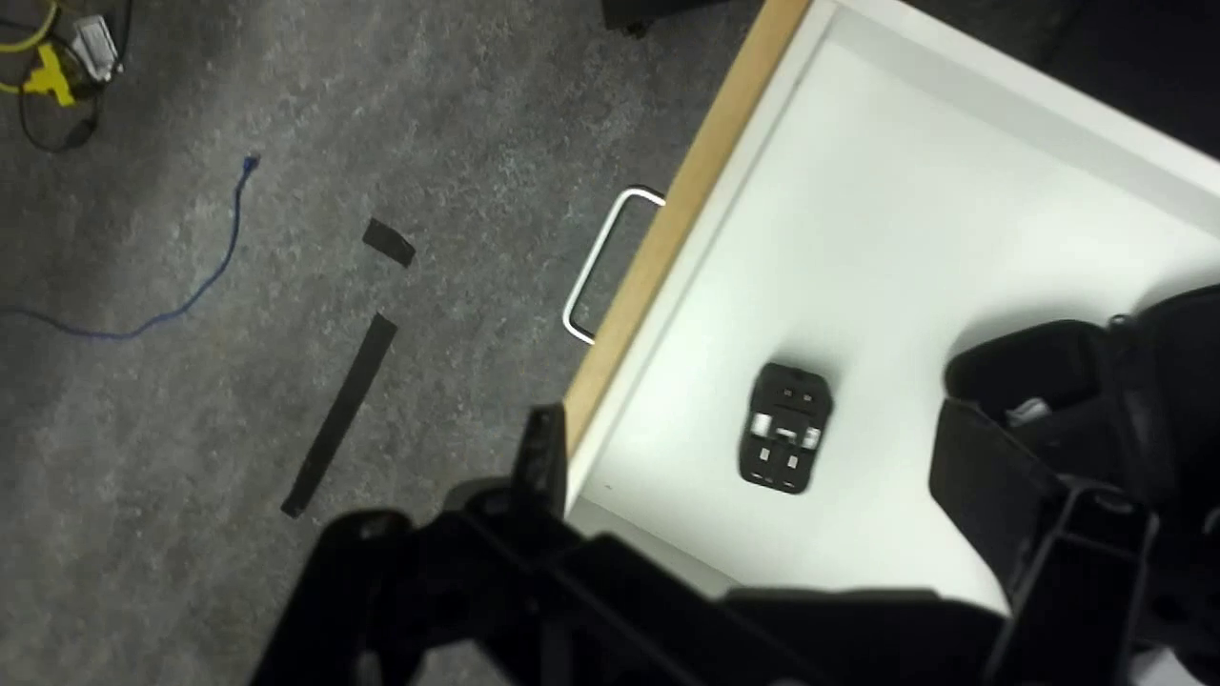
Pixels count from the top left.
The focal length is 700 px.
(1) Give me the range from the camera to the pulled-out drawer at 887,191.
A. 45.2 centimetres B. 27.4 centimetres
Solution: A. 45.2 centimetres
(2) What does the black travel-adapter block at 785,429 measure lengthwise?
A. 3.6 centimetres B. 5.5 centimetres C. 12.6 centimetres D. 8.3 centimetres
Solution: D. 8.3 centimetres
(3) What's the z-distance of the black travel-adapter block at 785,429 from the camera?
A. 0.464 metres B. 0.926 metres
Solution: A. 0.464 metres
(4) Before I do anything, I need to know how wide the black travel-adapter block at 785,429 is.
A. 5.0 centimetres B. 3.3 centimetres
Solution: A. 5.0 centimetres
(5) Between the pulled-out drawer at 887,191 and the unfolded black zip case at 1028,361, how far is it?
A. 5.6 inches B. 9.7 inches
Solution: A. 5.6 inches
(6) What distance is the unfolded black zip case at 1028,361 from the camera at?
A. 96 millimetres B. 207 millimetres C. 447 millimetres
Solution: C. 447 millimetres
